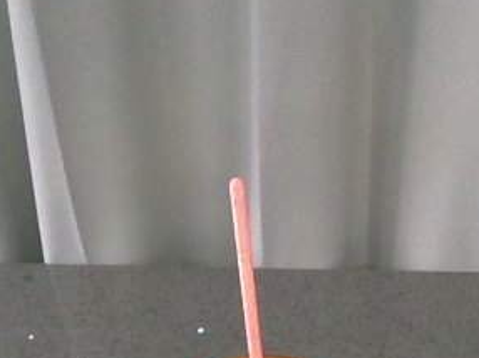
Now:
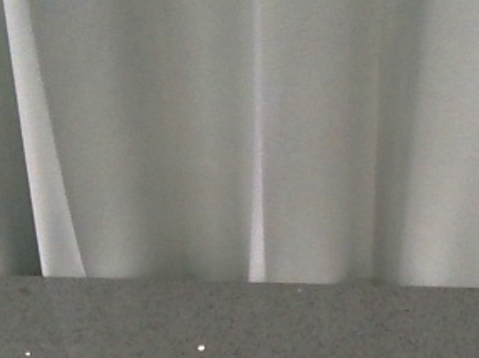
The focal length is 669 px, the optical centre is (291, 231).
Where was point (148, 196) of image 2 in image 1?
[147, 184]
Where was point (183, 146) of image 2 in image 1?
[182, 135]
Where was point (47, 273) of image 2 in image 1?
[49, 260]
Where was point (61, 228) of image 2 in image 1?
[62, 216]
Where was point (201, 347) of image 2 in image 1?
[201, 329]
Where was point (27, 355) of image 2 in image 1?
[30, 338]
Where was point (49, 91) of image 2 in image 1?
[51, 80]
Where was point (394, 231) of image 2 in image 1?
[388, 218]
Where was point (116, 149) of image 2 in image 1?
[116, 138]
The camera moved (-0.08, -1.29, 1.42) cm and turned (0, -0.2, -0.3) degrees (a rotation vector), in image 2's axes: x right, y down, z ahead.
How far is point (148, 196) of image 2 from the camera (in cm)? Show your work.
Match in image 1: (147, 184)
Lens distortion: small
Without the rotation = (147, 184) rotated by (0, 0.2, 0.3) degrees = (150, 183)
Parallax in y = 183 − 196 = -13 px
Pixels from centre = 183 − 231 = -48 px
Depth = (focal length × move down − pixels from centre × move ahead) ÷ parallax = (669 × (-1.29) − (-48) × 1.42) ÷ (-13) = (-863.01 − (-68.16)) ÷ (-13) = -794.85 ÷ (-13) = 61.1 cm
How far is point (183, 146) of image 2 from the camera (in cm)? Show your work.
Match in image 1: (182, 135)
Lens distortion: small
Without the rotation = (182, 135) rotated by (0, 0.2, 0.3) degrees = (185, 134)
Parallax in y = 134 − 146 = -12 px
Pixels from centre = 134 − 231 = -97 px
Depth = (focal length × move down − pixels from centre × move ahead) ÷ parallax = (669 × (-1.29) − (-97) × 1.42) ÷ (-12) = (-863.01 − (-137.74)) ÷ (-12) = -725.27 ÷ (-12) = 60.4 cm
